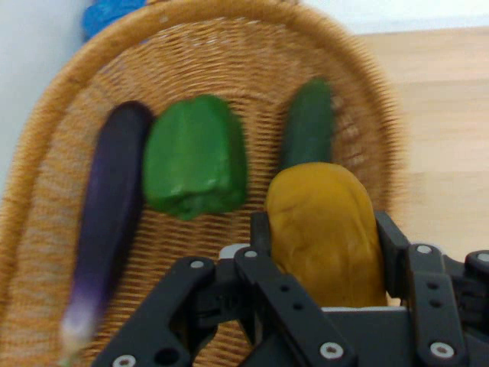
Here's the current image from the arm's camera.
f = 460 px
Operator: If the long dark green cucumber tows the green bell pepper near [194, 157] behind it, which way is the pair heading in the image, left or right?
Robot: right
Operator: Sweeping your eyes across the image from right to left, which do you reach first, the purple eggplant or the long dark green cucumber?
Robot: the long dark green cucumber
